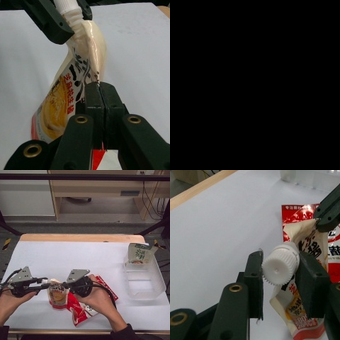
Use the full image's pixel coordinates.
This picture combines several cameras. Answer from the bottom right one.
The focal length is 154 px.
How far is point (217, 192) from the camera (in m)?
0.430
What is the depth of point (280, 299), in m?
0.125
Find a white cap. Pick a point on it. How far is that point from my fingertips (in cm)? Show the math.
Where the fingertips would meet: pixel (276, 265), depth ~ 11.4 cm
White cap: pixel (281, 266), depth ~ 8.7 cm
Forward = object depth - fingertip depth = 8.7 - 11.4 = -2.7 cm
Right of the fingertips ~ 0.1 cm
Down from the fingertips ~ -0.1 cm
Distance = sqrt(forward**2 + right**2 + down**2) = sqrt((-2.7)**2 + 0.1**2 + (-0.1)**2) = 2.7 cm
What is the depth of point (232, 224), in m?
0.339
